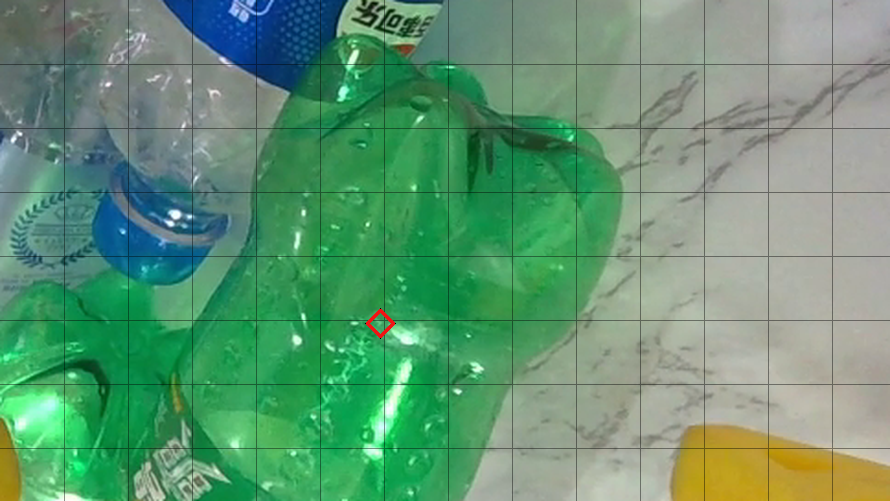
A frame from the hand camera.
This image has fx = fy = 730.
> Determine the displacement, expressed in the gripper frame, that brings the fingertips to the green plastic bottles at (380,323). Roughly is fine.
Using the gripper's own axes, the move from the fingertips to the green plastic bottles at (380,323) is 0 cm to the right, 1 cm up and 2 cm forward.
